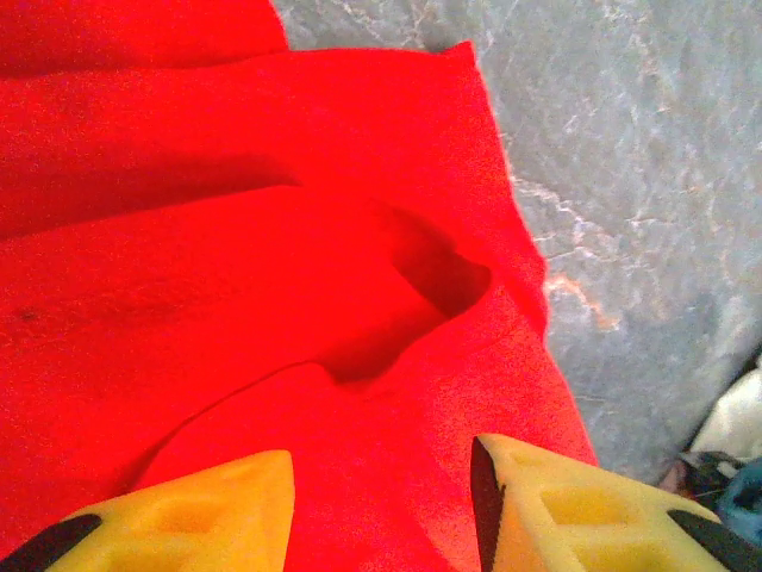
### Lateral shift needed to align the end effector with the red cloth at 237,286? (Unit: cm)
Estimate: 3.8cm to the left.

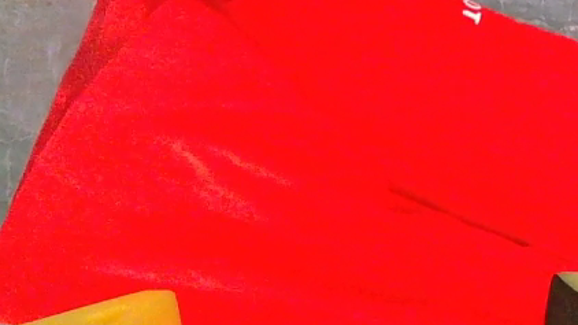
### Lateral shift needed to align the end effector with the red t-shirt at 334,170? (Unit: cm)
Estimate: 1.1cm to the left.

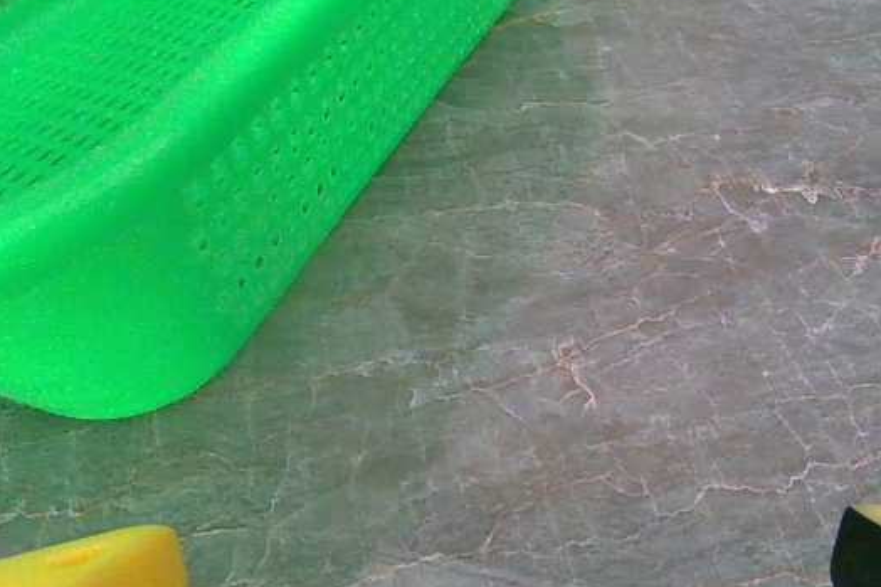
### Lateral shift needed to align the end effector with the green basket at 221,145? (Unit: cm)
Estimate: 4.9cm to the left.

